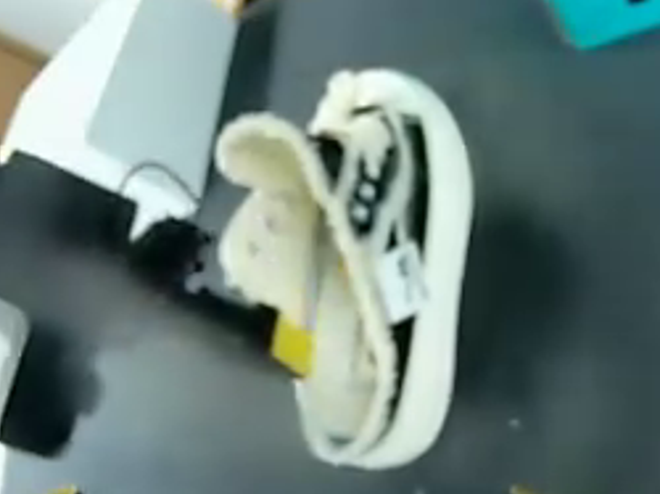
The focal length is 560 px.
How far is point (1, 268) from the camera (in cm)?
18.9
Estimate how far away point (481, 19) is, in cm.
36.9
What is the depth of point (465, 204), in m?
0.328
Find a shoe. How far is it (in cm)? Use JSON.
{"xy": [352, 228], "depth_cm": 26.7}
